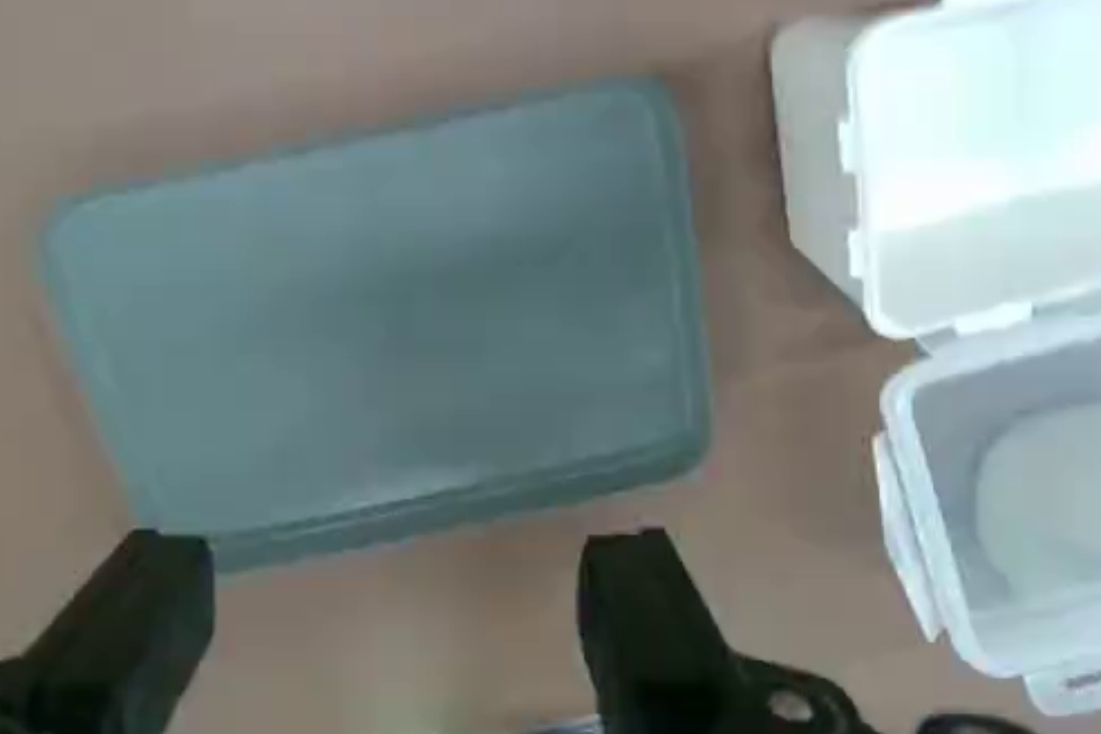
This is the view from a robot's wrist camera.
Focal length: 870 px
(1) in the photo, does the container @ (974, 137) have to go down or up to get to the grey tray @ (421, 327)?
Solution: down
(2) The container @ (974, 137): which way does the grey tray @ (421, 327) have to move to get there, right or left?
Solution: right
